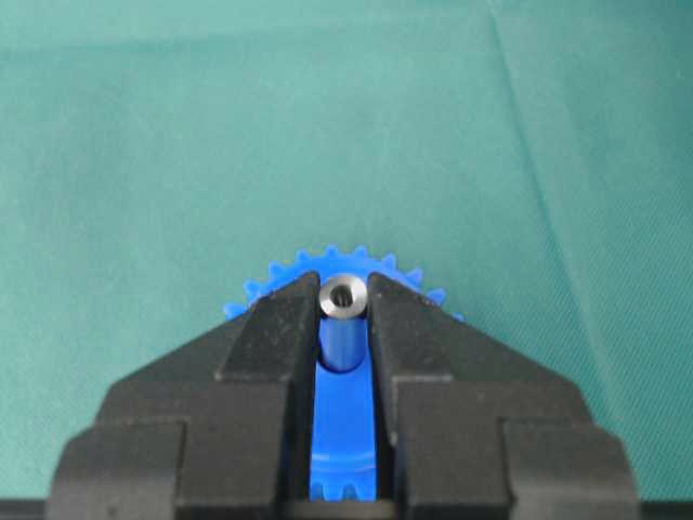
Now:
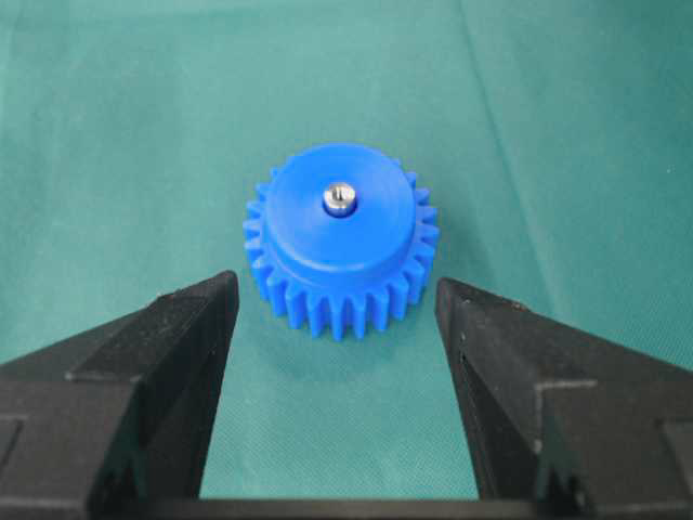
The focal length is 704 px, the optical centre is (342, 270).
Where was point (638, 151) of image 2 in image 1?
out of view
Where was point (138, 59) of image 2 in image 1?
[79, 101]
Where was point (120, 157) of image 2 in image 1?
[49, 240]
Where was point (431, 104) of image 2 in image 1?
[459, 171]
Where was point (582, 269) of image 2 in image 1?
[663, 414]
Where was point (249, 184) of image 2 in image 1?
[218, 282]
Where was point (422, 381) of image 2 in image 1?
out of view
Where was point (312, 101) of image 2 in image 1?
[304, 164]
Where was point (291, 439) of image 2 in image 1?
out of view
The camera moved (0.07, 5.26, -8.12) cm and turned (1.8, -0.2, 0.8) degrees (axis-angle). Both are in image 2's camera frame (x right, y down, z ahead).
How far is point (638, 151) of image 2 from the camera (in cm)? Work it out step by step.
Same point in image 1: out of view, so can't triangulate
Estimated depth ≈ 33.6 cm
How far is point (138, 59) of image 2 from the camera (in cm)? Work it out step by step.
Same point in image 1: (79, 101)
Lens distortion: small
Corrected for the turn = (79, 101) rotated by (-1.8, 0.2, -0.8) degrees = (81, 128)
Disparity in y = 128 - 59 = 69 px
Pixels from centre = 128 - 270 = -142 px
Depth = (focal length · move down - pixels from centre · move ahead) / disparity = (704 · 5.26 - (-142) · (-8.12)) / 69 = (3703.04 - 1153.04) / 69 = 2550 / 69 = 37.0 cm
